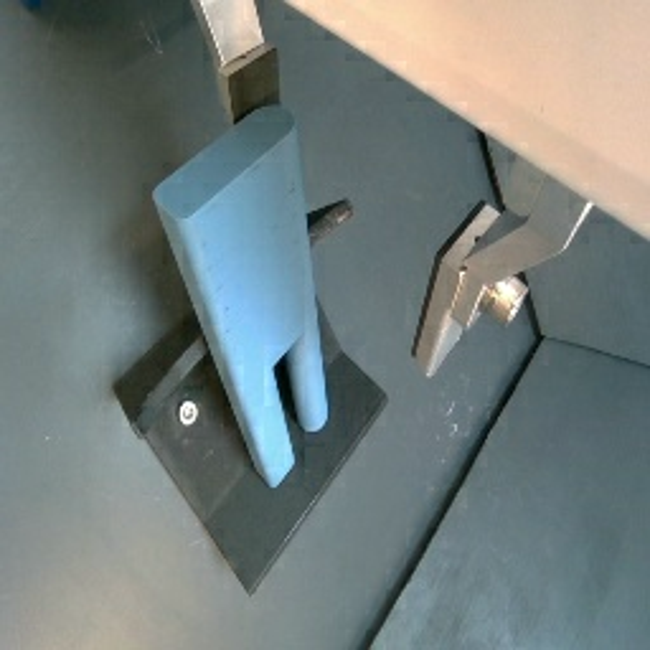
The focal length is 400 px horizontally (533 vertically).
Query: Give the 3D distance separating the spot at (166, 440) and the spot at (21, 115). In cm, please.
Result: They're about 13.5 centimetres apart.
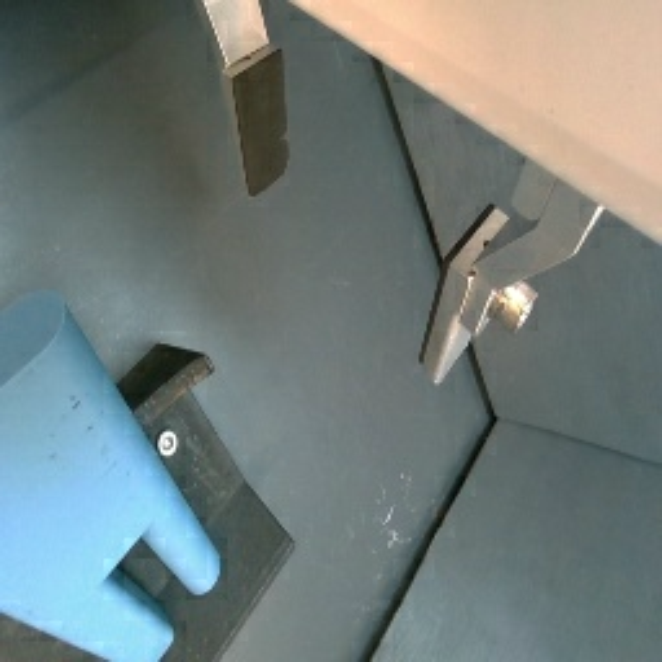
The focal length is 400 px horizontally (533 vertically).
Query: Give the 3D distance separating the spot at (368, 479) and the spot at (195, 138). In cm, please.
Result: They're about 20.8 centimetres apart.
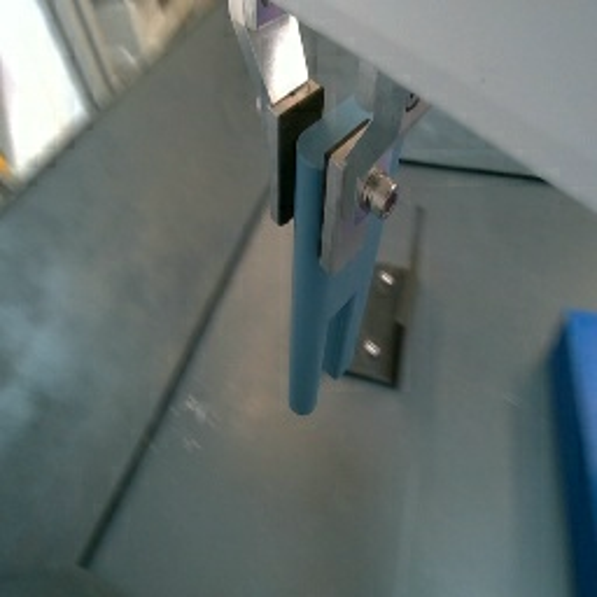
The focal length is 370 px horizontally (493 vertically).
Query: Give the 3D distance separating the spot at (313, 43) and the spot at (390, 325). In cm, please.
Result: They're about 39.5 centimetres apart.
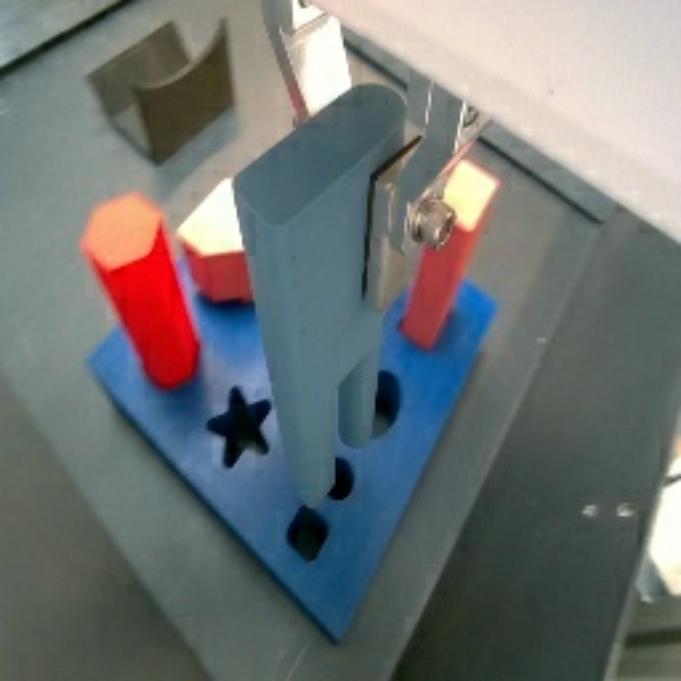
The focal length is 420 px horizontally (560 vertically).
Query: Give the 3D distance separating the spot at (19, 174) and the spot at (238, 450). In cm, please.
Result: They're about 35.6 centimetres apart.
